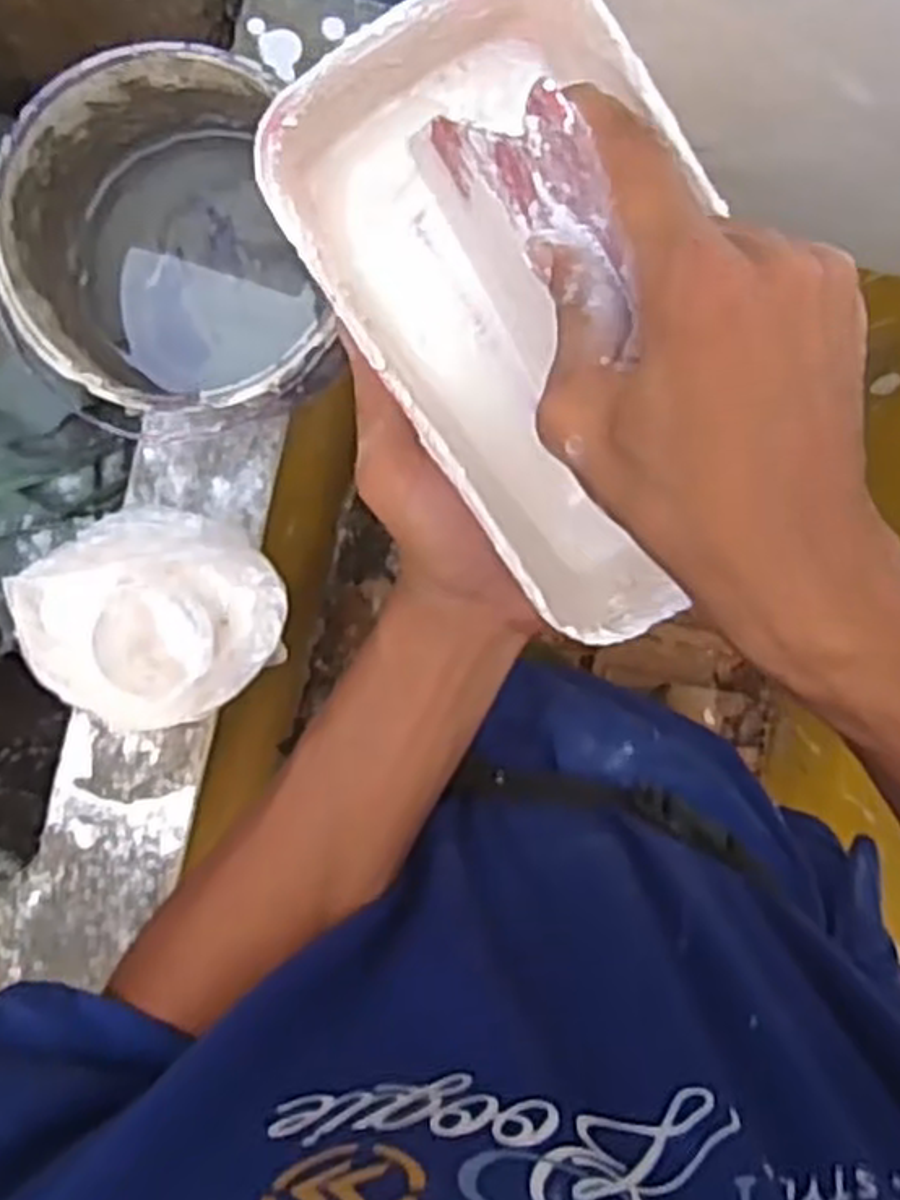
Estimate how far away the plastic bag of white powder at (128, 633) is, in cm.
69.1
